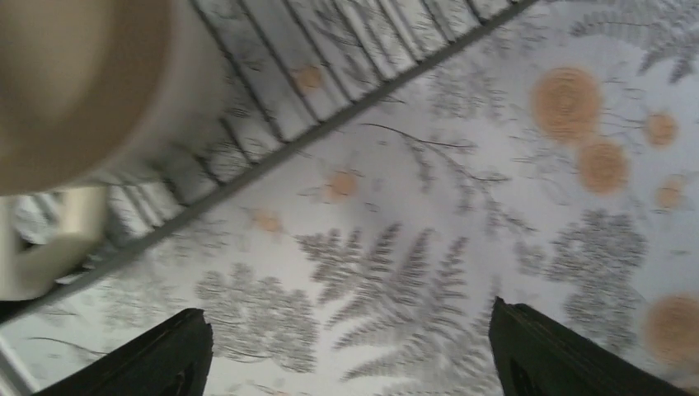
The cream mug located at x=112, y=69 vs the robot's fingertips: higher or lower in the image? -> In the image, the cream mug located at x=112, y=69 appears higher than the robot's fingertips.
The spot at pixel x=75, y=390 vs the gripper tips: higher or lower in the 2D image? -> In the 2D image, the spot at pixel x=75, y=390 appears lower than the gripper tips.
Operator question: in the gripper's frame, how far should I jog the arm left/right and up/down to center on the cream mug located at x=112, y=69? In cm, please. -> Move the gripper 5.9 cm to the left and 6.4 cm up.
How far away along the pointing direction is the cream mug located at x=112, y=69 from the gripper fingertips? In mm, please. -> 15 mm forward.
